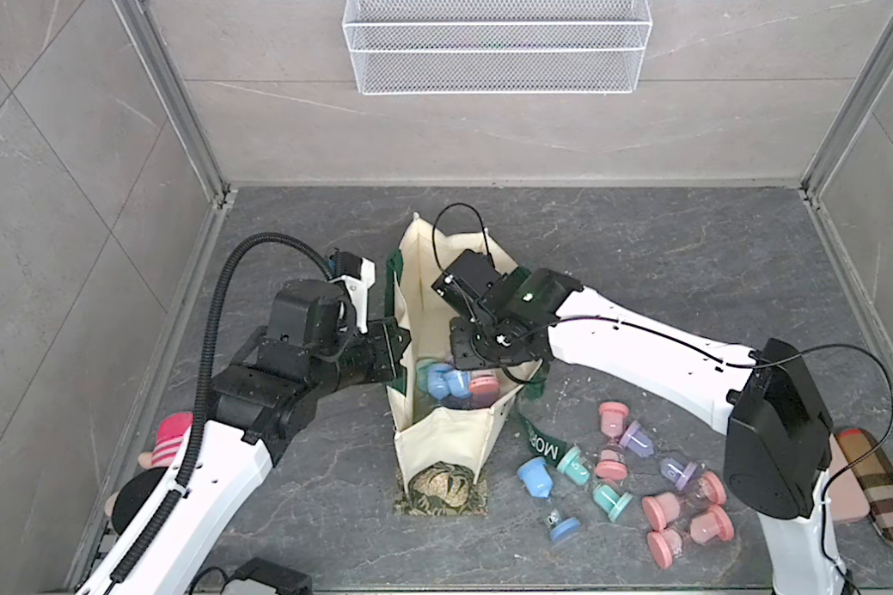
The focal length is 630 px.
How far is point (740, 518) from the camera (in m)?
0.84
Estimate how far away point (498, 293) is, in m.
0.67
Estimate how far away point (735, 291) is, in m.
1.08
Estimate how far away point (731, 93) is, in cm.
111.1
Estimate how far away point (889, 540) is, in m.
0.80
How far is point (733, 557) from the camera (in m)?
0.81
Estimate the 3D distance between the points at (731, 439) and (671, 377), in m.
0.07
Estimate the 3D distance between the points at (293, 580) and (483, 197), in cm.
73.8
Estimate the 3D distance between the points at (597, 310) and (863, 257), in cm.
80.3
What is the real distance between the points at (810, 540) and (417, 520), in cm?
48.5
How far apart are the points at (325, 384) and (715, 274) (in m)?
0.75
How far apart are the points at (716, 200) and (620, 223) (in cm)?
20.7
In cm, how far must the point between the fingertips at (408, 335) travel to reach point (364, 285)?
11.0
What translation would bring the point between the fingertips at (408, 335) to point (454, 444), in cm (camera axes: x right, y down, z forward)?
5.8, 13.0, -1.9
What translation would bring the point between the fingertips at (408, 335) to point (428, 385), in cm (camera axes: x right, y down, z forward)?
1.3, 9.0, 11.9
